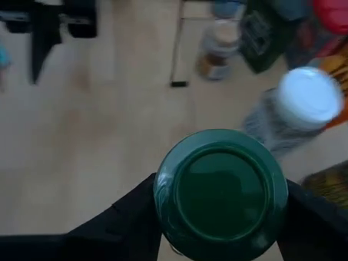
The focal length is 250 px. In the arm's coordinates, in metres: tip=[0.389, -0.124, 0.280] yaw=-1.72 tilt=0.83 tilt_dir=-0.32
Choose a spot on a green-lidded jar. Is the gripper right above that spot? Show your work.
Green-lidded jar: pixel (222, 195)
Going straight down, the gripper lands at: (217, 180)
Gap right in the image ≈ -0.006 m, after correcting for the viewing angle (in raw pixels, the point is right of the landing spot)
Gap up in the image ≈ -0.013 m
Image right, in the arm's axes = (cos(yaw), sin(yaw)) = (cos(-1.72), sin(-1.72)) = (-0.149, -0.989)
Image up, in the arm's axes = (-sin(yaw), cos(yaw)) = (0.989, -0.149)
Move = gap right · image right + gap up · image up = -0.006 · (-0.149, -0.989) + (-0.013) · (0.989, -0.149) = (-0.012, 0.008) m
Goal = tip + move = (0.389, -0.124) + (-0.012, 0.008) = (0.377, -0.116) m
Length of the move = √((-0.012)² + 0.008²) = 0.014 m
Lined up (within 0.02 m)? 0.014 < 0.02, so yes
